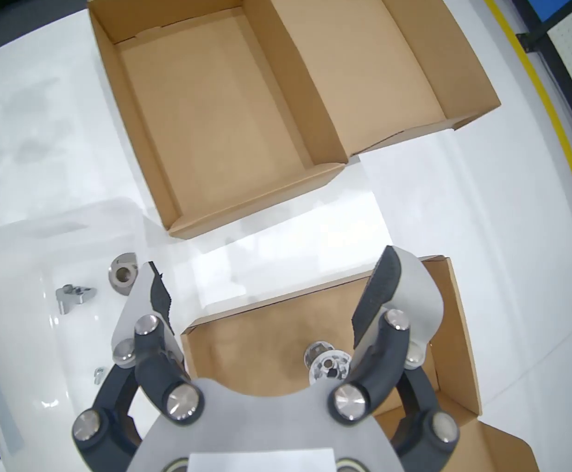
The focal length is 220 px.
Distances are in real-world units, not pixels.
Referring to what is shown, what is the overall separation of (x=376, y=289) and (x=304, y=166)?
25.7cm

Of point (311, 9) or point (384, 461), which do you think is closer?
point (384, 461)

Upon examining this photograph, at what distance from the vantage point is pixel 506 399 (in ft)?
3.186

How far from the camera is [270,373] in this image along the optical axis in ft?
0.972

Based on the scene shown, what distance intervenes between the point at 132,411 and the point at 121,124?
384mm

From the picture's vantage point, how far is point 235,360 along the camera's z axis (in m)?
0.290

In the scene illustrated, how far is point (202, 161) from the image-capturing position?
302 millimetres

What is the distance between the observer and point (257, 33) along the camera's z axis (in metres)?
0.314

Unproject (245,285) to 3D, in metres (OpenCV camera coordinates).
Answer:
(-0.056, 0.069, 0.301)

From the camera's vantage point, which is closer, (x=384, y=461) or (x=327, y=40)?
(x=384, y=461)

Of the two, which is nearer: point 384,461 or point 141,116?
point 384,461

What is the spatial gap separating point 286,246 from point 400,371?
0.826ft

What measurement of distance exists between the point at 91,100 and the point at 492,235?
56.58 inches

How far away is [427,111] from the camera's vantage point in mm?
321

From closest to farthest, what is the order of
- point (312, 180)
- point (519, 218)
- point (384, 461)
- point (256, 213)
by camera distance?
point (384, 461)
point (312, 180)
point (256, 213)
point (519, 218)

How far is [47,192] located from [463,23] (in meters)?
1.791

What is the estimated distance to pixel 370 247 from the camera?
0.324 m

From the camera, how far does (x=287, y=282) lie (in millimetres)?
307

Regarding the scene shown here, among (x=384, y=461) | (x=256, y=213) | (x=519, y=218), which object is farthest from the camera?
(x=519, y=218)

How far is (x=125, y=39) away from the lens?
0.295 meters

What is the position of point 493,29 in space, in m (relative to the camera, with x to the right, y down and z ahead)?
(1.124, -1.111, 1.073)

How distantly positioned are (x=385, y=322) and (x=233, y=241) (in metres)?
0.257

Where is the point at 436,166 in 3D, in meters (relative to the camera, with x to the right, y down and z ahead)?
(0.672, -0.305, 0.995)
